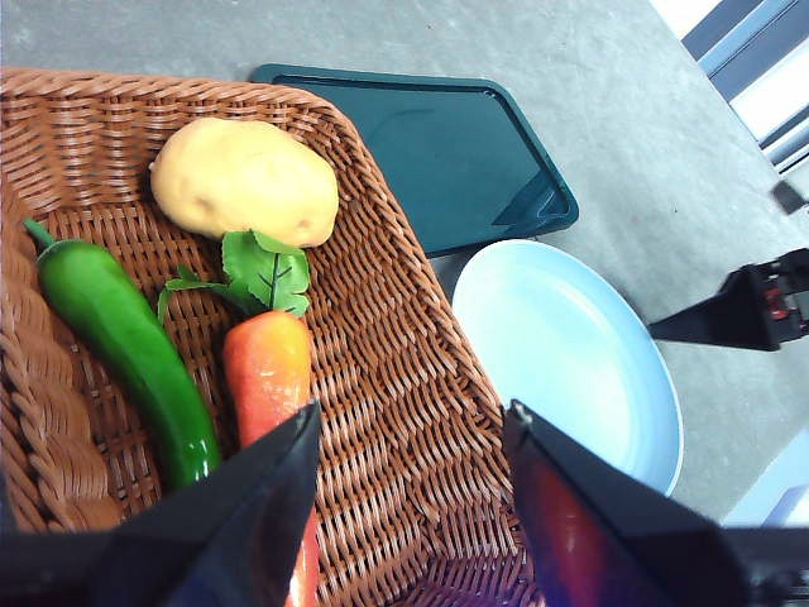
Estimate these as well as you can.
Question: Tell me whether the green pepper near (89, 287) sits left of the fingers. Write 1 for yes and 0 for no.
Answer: 1

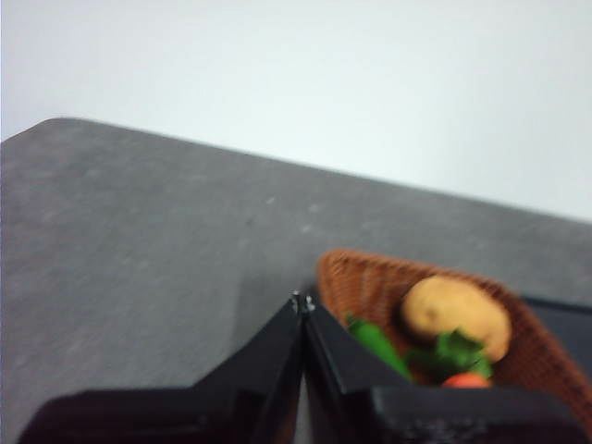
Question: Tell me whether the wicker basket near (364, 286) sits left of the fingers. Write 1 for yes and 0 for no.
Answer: 0

